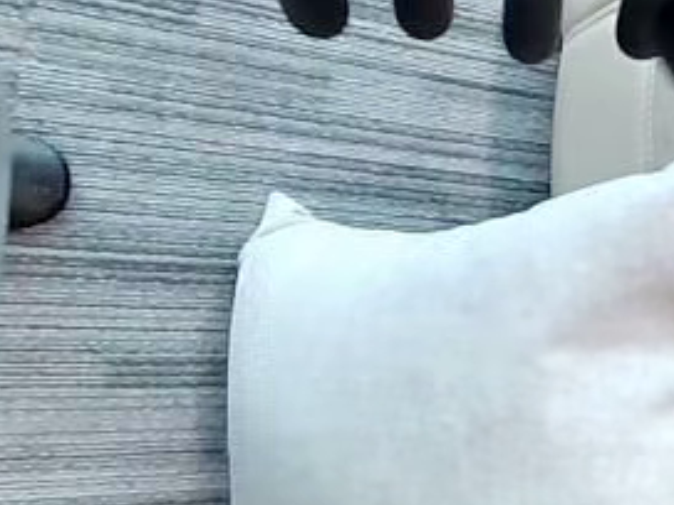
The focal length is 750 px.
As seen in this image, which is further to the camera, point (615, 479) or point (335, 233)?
point (335, 233)

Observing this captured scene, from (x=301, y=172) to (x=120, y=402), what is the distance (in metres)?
0.206

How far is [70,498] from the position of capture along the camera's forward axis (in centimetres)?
58.0

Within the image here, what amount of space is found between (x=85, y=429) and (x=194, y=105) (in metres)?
0.240

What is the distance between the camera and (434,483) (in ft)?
1.176

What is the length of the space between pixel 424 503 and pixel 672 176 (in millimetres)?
193

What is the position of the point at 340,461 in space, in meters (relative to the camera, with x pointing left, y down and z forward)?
(-0.004, 0.113, 0.428)

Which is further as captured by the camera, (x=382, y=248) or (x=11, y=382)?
(x=11, y=382)

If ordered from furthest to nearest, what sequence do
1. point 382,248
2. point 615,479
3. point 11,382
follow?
point 11,382, point 382,248, point 615,479

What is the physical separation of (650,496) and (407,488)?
125 mm

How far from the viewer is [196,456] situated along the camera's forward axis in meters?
0.595

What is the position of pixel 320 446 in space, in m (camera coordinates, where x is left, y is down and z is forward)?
(0.006, 0.109, 0.448)

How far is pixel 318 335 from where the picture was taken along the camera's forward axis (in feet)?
1.501

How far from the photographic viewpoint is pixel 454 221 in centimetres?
63.7

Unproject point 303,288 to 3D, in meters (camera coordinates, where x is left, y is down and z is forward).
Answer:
(0.018, 0.021, 0.483)

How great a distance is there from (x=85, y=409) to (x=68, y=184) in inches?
6.16

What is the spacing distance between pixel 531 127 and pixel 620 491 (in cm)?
42.4

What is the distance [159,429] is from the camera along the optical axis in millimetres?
591

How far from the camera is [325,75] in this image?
2.045 ft

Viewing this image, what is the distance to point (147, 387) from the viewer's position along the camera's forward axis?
23.27 inches

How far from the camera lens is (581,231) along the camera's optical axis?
317 mm

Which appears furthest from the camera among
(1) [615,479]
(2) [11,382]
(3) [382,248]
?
(2) [11,382]
